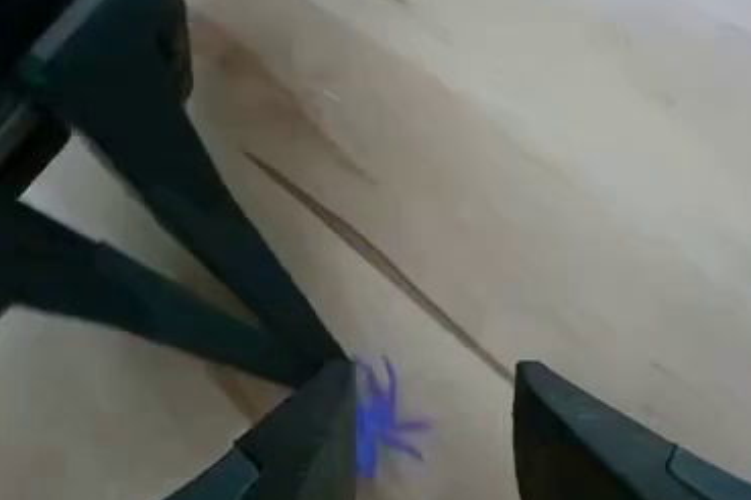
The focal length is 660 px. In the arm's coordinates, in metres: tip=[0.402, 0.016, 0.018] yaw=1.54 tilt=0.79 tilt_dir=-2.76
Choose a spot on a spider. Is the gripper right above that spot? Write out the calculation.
Spider: pixel (385, 425)
Where the gripper would land: (485, 420)
Gap right in the image ≈ -0.021 m
Gap up in the image ≈ 0.000 m
Image right, in the arm's axes = (cos(yaw), sin(yaw)) = (cos(1.54), sin(1.54)) = (0.031, 1.000)
Image up, in the arm's axes = (-sin(yaw), cos(yaw)) = (-1.000, 0.031)
Move = gap right · image right + gap up · image up = -0.021 · (0.031, 1.000) + 0.000 · (-1.000, 0.031) = (-0.001, -0.021) m
Target = tip + move = (0.402, 0.016) + (-0.001, -0.021) = (0.401, -0.005) m
Length of the move = √((-0.001)² + (-0.021)²) = 0.021 m
Lined up (within 0.02 m)? 0.021 ≥ 0.02, so no
